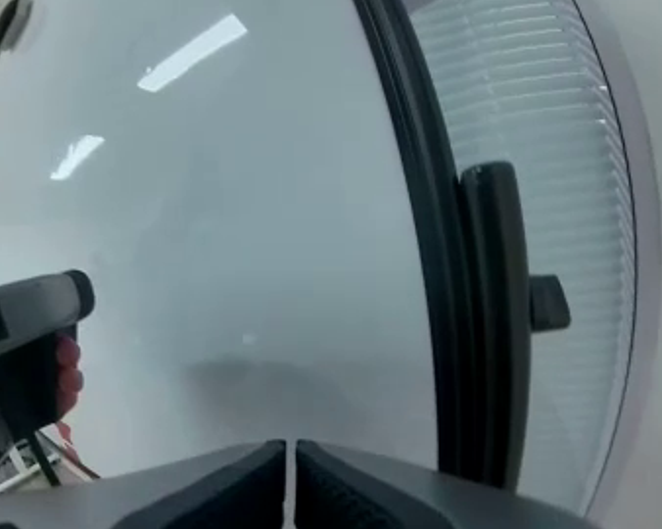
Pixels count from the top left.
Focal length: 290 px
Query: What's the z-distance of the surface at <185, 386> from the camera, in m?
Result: 0.204 meters.
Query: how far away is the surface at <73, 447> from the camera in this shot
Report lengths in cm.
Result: 36.7 centimeters.
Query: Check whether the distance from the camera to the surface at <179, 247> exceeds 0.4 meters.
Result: No.
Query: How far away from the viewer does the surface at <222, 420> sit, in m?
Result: 0.195 meters.
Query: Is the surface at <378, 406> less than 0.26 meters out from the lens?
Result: Yes.
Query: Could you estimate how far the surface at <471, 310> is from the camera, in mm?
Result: 120 millimeters.
